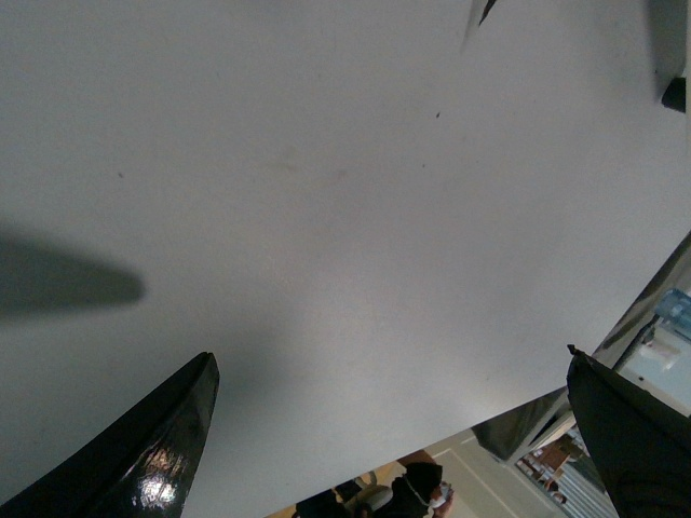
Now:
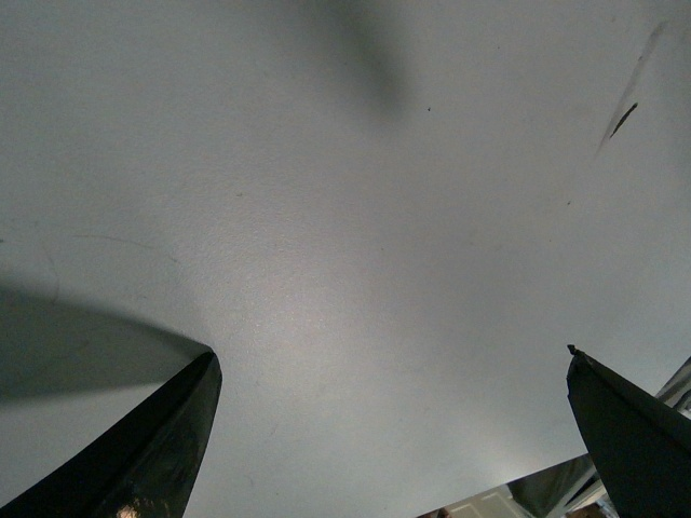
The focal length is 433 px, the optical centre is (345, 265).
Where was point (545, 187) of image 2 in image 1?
[395, 96]
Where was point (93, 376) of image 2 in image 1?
out of view
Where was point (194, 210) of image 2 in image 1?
out of view
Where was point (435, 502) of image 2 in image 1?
[360, 468]
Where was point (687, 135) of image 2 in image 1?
[588, 37]
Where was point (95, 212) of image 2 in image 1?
out of view
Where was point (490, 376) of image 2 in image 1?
[387, 333]
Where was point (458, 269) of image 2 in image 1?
[286, 206]
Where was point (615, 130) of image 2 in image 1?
[485, 22]
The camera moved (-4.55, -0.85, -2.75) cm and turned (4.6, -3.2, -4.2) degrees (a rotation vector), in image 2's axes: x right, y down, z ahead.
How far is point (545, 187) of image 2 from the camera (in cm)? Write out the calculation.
In image 1: (395, 96)
Lens distortion: small
With the camera's turn undone = (395, 96) rotated by (-4.6, 3.2, 4.2) degrees = (429, 138)
Parallax in x = 429 - 545 = -116 px
Pixels from centre = 429 - 345 = 84 px
Depth = (focal length * move right - pixels from centre * move ahead) / parallax = (433 * (-4.55) - 84 * (-2.75)) / (-116) = (-1970.15 - (-231)) / (-116) = -1739.15 / (-116) = 15.0 cm
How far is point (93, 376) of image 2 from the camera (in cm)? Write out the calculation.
In image 1: out of view, so can't triangulate
Depth by eye ~ 8.9 cm
